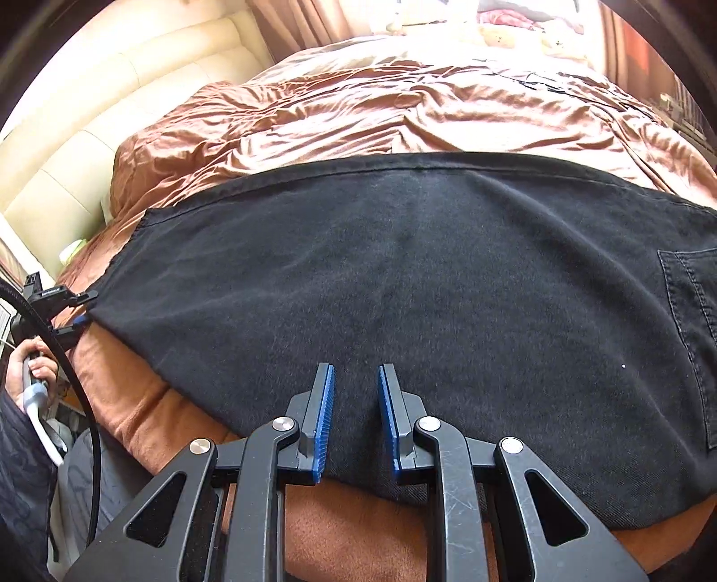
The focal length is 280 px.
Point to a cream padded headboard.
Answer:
[90, 112]

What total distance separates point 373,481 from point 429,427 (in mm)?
49

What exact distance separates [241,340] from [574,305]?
200 millimetres

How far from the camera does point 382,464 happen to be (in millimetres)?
106

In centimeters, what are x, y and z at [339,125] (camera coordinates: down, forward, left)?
(-29.0, 39.6, 2.5)

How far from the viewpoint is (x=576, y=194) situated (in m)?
0.17

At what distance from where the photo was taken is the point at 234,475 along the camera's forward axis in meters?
0.06

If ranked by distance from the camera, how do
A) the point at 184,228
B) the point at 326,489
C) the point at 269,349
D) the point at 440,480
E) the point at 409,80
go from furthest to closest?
the point at 409,80 > the point at 184,228 > the point at 269,349 > the point at 326,489 > the point at 440,480

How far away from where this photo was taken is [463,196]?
209 mm

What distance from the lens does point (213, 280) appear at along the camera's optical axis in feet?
0.73

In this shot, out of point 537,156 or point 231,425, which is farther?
point 537,156

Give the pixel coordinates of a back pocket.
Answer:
[690,323]

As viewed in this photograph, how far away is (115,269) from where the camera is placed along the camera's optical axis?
324 millimetres

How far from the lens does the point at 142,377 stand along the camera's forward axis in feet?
0.60

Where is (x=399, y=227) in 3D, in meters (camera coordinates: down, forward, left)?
(-0.056, 0.202, -0.033)

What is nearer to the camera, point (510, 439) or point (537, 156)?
point (510, 439)

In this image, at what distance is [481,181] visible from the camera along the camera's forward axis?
216 mm

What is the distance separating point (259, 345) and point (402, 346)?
84 millimetres

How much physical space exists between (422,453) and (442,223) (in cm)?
16.6
